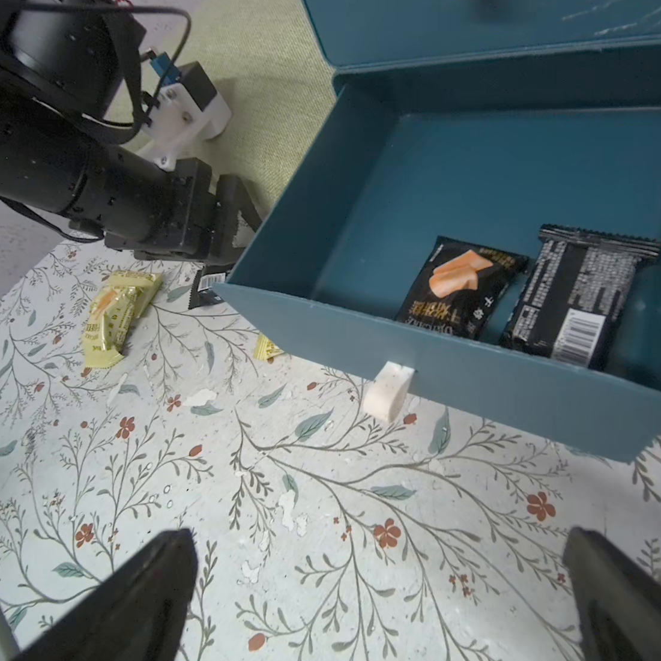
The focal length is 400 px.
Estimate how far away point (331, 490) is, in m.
0.265
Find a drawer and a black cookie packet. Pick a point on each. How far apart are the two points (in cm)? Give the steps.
Drawer: pixel (473, 152), depth ≈ 26.3 cm
Black cookie packet: pixel (465, 275), depth ≈ 20.2 cm
Difference across the image ≈ 8.4 cm
Depth difference = 26.3 − 20.2 = 6.1 cm
Distance = √(difference across the image² + depth difference²) = √(8.4² + 6.1²) = 10.4 cm
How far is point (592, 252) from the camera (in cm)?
19.1
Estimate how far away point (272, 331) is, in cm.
20.8
